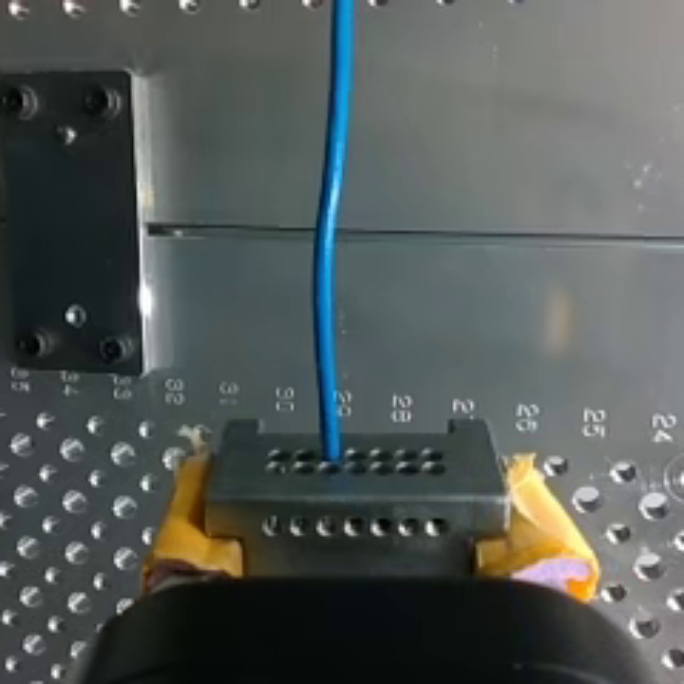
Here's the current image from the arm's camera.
1. If you measured the black plate at (66,215) with a tape, what would you get along its longest side?
[1] 6.1 centimeters
[2] 9.8 centimeters
[2]
2. Tell me how far into the scene the black plate at (66,215) sits, measured from the camera.
[1] 28.9 centimeters
[2] 14.1 centimeters
[1]
